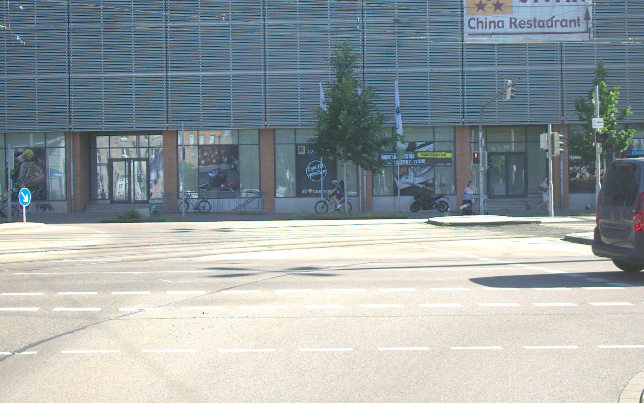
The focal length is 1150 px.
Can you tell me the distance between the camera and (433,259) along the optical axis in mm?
20640

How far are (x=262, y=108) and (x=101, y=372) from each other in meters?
53.9

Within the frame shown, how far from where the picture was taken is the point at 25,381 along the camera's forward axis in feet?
28.5

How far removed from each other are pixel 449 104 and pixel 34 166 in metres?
23.2

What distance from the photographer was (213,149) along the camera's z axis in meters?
63.3

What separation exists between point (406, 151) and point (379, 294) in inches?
1910

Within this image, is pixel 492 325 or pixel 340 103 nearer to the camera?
pixel 492 325

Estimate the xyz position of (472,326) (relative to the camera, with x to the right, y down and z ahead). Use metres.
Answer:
(1.58, 1.33, 11.94)

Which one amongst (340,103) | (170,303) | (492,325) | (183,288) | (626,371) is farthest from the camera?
(340,103)

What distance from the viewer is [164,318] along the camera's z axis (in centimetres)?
1236

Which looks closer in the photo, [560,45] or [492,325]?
[492,325]

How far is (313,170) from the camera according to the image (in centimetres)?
6318

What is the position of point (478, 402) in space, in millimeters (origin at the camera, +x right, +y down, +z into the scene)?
(1105, 1423, 8030)

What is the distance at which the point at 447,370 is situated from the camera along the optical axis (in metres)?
9.32

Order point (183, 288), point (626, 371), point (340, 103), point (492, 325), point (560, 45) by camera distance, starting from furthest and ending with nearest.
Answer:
point (560, 45)
point (340, 103)
point (183, 288)
point (492, 325)
point (626, 371)

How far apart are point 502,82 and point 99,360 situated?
54.3 meters

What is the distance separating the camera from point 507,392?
8.55 meters

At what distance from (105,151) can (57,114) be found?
387 cm

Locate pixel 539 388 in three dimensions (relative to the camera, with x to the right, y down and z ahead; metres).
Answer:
(1.63, 1.41, 8.56)

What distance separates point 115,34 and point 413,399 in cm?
5688

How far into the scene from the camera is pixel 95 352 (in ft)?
32.9

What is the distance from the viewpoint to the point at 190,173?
63569 mm

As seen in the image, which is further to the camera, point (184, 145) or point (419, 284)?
point (184, 145)
